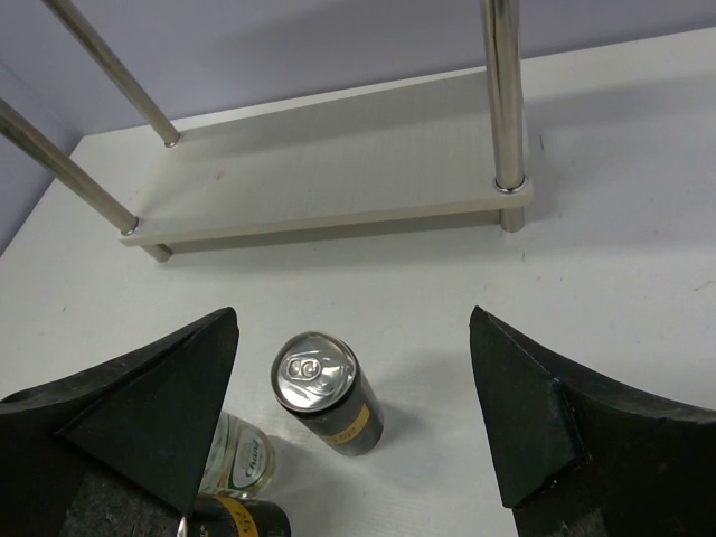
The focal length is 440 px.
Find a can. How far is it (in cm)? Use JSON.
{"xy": [319, 383], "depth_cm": 27.3}
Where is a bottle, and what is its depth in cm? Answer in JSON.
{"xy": [239, 469], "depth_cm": 34.2}
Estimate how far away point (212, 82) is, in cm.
72.4
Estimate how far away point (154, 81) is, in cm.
74.2
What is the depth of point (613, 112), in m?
0.51
